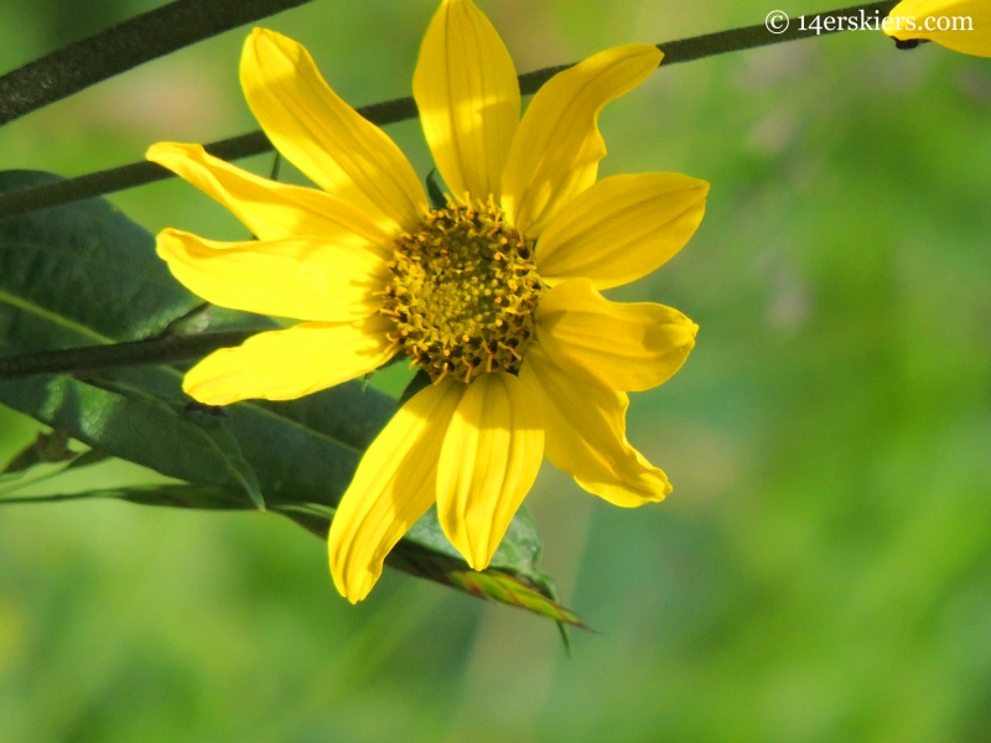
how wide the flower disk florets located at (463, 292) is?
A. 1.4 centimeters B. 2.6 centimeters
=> A
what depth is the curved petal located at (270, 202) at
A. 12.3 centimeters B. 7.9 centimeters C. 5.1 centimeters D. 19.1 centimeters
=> A
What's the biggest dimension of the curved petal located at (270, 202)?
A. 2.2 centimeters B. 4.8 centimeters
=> A
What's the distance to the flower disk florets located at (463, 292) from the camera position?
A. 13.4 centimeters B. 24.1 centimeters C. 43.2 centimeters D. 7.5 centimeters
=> A
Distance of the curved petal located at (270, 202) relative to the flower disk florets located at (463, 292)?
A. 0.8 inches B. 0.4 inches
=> A
